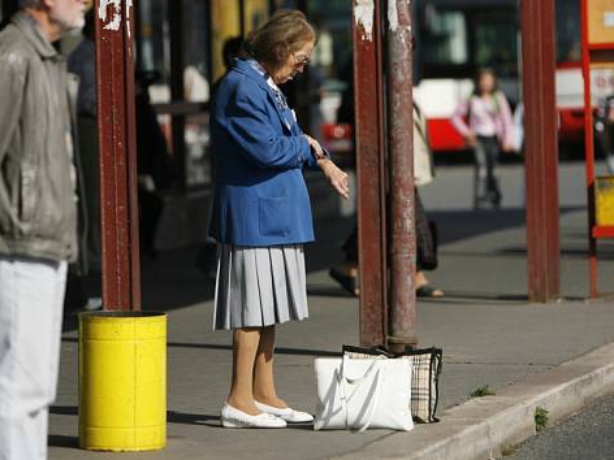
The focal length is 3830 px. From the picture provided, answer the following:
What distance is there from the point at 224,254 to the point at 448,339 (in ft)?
19.1

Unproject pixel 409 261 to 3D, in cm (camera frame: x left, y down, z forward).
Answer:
(-52, 16, 1954)

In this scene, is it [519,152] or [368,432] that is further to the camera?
[519,152]

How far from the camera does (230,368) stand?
19986 mm

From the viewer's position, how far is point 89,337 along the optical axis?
1493 cm

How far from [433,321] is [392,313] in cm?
405

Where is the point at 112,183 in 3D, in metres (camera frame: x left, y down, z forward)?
(0.97, -0.23, 19.11)

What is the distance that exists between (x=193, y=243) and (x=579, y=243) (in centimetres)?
387

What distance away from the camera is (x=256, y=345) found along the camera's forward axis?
53.5 feet

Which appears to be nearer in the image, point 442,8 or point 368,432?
point 368,432

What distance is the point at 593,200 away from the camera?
26139 millimetres

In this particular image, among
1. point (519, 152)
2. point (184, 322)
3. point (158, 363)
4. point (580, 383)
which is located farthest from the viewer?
point (519, 152)

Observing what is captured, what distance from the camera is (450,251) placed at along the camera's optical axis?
3441 cm

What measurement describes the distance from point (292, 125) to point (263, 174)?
42cm

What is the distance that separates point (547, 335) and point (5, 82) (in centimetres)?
1048

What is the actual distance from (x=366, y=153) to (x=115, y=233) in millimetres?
1910

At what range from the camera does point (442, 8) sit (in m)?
75.6

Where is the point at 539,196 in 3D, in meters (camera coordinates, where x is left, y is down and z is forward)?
(-1.55, -0.22, 25.60)

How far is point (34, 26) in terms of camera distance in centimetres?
1212

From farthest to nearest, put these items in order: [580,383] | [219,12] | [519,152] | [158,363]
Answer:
1. [519,152]
2. [219,12]
3. [580,383]
4. [158,363]

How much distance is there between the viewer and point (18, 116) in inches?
469

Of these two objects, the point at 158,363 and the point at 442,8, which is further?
the point at 442,8

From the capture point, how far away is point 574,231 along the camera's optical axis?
37767 mm
